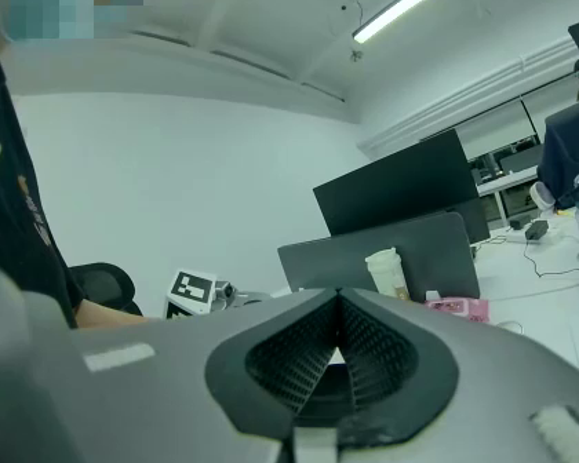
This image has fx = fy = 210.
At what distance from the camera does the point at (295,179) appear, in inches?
about 92 inches
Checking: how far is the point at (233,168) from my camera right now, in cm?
about 196 centimetres
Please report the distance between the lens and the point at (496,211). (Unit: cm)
about 220 centimetres
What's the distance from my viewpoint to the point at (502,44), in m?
about 1.04 metres
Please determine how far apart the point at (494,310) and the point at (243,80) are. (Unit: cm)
about 305 centimetres
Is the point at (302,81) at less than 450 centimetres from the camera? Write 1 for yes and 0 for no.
1
